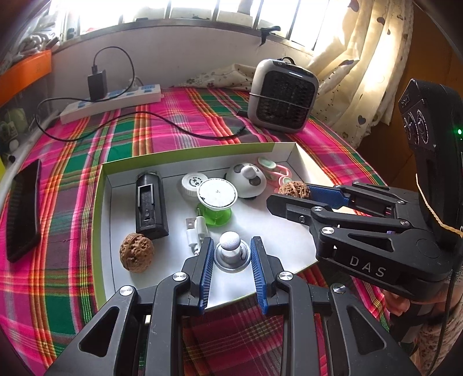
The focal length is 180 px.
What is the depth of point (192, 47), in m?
0.369
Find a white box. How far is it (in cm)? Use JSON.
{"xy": [185, 153], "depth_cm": 17.6}
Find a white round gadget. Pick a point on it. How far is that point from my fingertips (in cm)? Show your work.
Where the fingertips would meet: at (231, 243), depth ≈ 13.1 cm
White round gadget: at (246, 181), depth ≈ 18.3 cm
Ahead = object depth − fingertip depth = 18.3 − 13.1 = 5.2 cm
Right of the fingertips ≈ 1.6 cm
Down from the fingertips ≈ -5.1 cm
Straight-line distance = √(ahead² + right² + down²) = √(5.2² + 1.6² + (-5.1)²) = 7.5 cm
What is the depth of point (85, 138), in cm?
21.4
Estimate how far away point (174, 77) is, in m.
0.415
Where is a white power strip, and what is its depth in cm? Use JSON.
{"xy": [113, 104], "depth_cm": 28.1}
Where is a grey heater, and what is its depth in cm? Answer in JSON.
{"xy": [282, 97], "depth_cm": 26.2}
